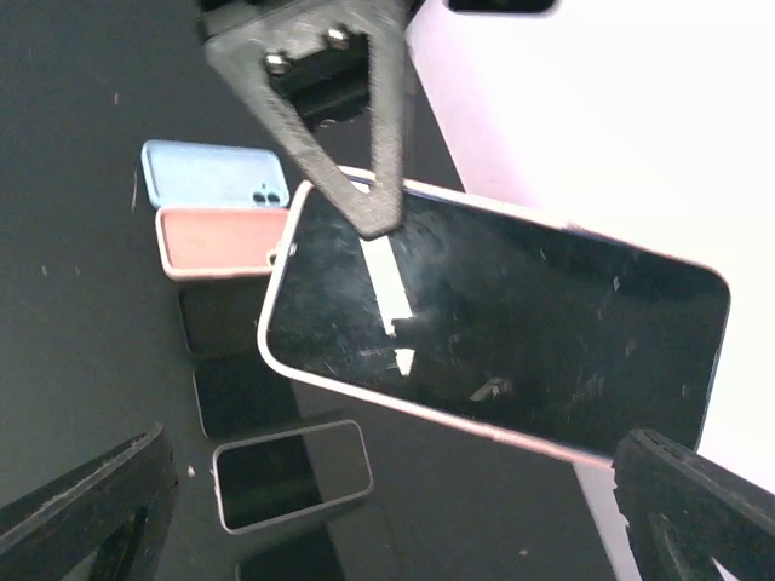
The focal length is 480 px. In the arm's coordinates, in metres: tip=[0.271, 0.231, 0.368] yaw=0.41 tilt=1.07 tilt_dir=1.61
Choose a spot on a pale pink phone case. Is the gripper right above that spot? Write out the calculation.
Pale pink phone case: at (206, 242)
Where the gripper would land: (137, 525)
Error right in the image ≈ 0.003 m
Error up in the image ≈ 0.263 m
Image right, in the arm's axes = (cos(yaw), sin(yaw)) = (cos(0.41), sin(0.41)) = (0.917, 0.399)
Image up, in the arm's axes = (-sin(yaw), cos(yaw)) = (-0.399, 0.917)
Move = error right * image right + error up * image up = 0.003 * (0.917, 0.399) + 0.263 * (-0.399, 0.917) = (-0.102, 0.242) m
Goal = tip + move = (0.271, 0.231) + (-0.102, 0.242) = (0.169, 0.473) m
Distance to move = sqrt((-0.102)^2 + 0.242^2) = 0.263 m
Lined up (within 0.02 m)? 0.263 >= 0.02, so no
